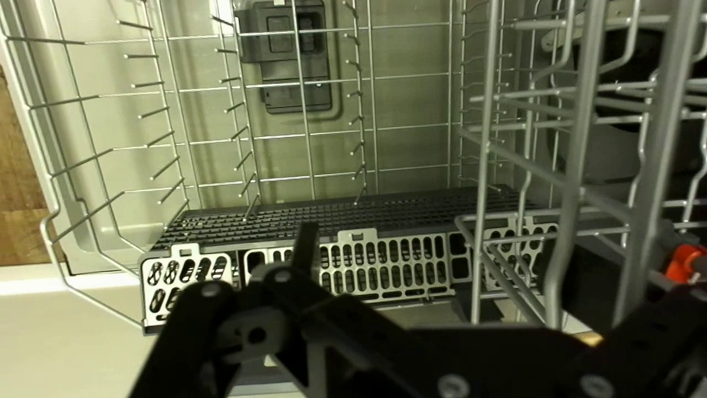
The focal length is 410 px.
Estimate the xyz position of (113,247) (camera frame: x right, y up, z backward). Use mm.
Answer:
(-368, -72, -616)

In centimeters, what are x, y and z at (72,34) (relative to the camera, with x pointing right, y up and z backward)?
(-37.3, 21.7, -53.3)

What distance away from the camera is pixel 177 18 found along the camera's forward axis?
1.783 ft

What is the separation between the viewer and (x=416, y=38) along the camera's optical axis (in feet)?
1.91

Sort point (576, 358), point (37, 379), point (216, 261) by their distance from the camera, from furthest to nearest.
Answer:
point (37, 379), point (216, 261), point (576, 358)

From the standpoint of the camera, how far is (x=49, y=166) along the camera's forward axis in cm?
40.1

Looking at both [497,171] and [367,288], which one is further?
[497,171]

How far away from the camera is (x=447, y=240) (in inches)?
17.42

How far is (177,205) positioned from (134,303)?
180 mm

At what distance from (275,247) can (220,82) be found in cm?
25.6

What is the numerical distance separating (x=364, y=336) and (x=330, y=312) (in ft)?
0.04

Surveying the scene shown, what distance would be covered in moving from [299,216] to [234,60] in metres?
0.24

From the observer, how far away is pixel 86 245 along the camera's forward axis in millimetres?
603

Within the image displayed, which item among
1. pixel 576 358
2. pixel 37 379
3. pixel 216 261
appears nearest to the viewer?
pixel 576 358

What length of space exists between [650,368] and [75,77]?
67.2 cm

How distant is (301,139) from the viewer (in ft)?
2.00

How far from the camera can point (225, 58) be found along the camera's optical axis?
560 mm

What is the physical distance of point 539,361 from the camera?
8.6 cm

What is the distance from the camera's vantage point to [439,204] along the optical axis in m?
0.53

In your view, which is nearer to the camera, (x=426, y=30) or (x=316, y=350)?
(x=316, y=350)

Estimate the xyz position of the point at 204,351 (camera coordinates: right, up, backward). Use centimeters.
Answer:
(-3.2, -3.2, -8.6)

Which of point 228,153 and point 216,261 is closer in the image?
point 216,261

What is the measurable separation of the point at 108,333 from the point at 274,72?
0.45 m
